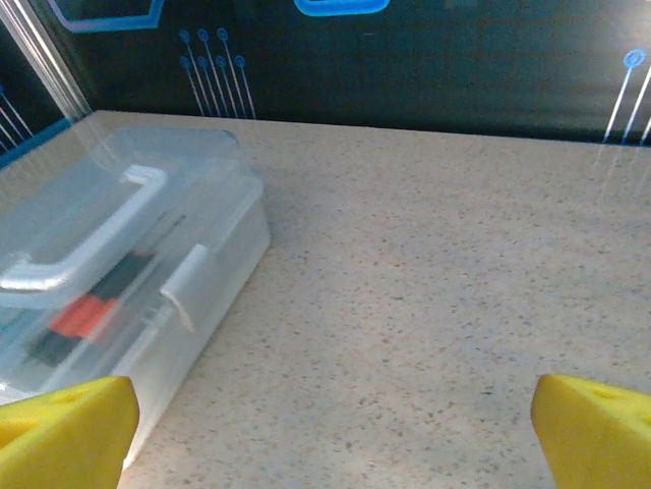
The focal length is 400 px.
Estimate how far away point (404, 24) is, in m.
0.479
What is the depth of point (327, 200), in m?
0.458
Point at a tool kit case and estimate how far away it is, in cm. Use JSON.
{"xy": [127, 259], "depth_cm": 27.7}
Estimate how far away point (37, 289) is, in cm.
23.6
